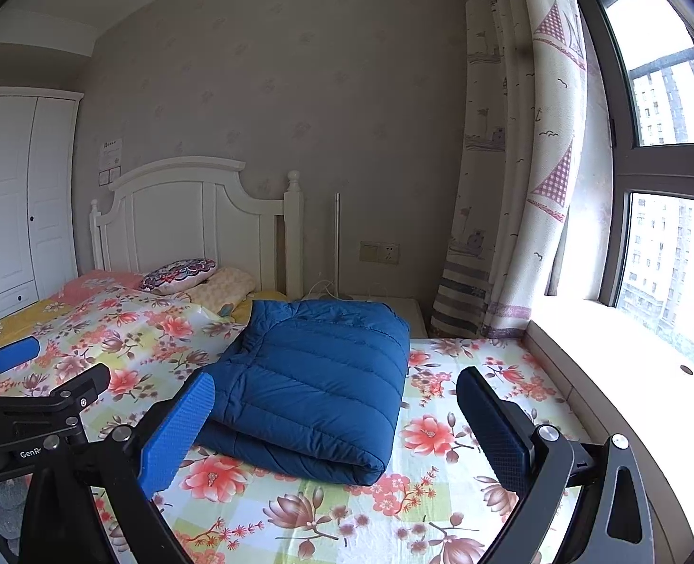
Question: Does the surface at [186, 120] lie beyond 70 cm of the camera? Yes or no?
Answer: Yes

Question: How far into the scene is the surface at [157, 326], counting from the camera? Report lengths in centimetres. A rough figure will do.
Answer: 57 cm

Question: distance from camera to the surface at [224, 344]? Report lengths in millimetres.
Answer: 577 mm

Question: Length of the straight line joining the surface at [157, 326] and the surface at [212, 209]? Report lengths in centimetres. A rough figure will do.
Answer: 90 cm

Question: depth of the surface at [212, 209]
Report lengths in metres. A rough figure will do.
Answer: 1.31 m

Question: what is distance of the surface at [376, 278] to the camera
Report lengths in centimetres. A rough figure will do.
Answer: 133 cm

